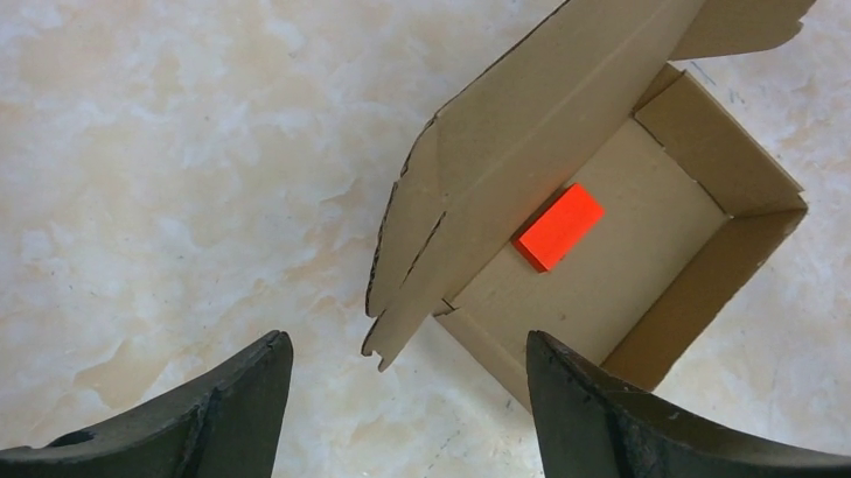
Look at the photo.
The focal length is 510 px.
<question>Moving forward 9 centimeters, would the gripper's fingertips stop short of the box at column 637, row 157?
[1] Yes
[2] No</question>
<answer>[1] Yes</answer>
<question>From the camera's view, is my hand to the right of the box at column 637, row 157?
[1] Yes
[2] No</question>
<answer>[2] No</answer>
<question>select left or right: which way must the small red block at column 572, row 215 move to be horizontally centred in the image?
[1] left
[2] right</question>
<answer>[1] left</answer>
